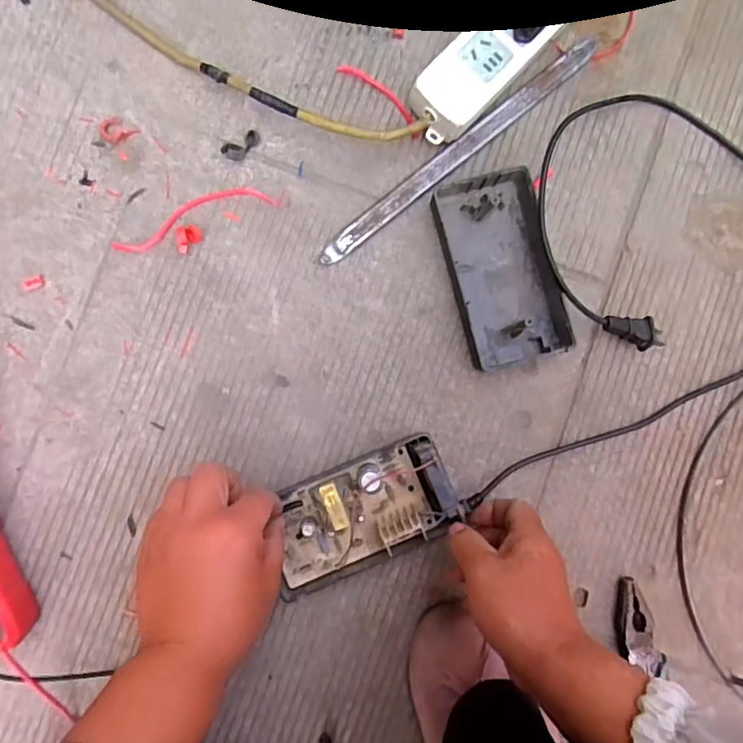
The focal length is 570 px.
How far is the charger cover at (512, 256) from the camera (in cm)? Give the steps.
Edge pixels: (475, 176), (526, 360)
Physical size: about 15.5 cm
Size in pixels = sqrt((526 - 475)^2 + (360 - 176)^2) = 191 px
Depth = focal length * physical size / size in pixels = 570 * 15.5 / 191 = 46.3 cm
